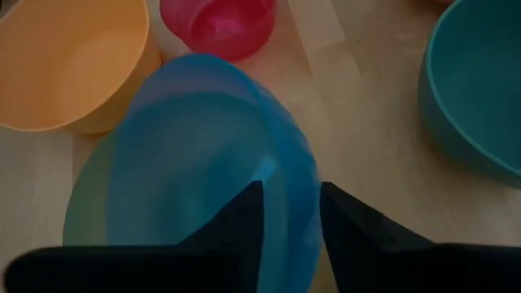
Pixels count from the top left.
Is it necessary for the glossy orange bowl at (80, 57) to move right to become aligned with the motionless gripper? Return a boolean.
=> true
From the gripper's fingertips, is the light blue bowl at (469, 85) at most 30 centimetres away in a straight line? Return a boolean.
=> true
